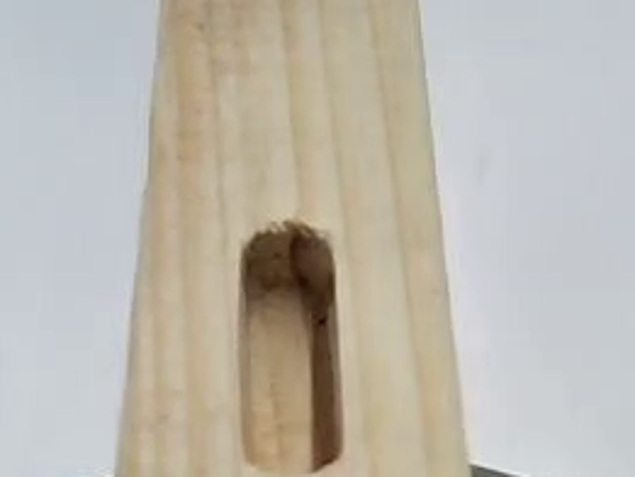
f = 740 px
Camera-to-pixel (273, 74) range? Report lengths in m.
0.112 m
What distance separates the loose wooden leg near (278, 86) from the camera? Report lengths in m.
0.110 m
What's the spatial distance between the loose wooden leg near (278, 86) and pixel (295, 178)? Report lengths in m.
0.016 m
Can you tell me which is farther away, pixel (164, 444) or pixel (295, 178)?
pixel (295, 178)
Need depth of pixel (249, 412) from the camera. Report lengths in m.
0.085 m
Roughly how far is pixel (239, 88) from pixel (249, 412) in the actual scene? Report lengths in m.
0.047 m
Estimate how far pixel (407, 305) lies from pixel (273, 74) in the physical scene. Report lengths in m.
0.041 m
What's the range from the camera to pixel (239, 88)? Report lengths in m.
0.110 m
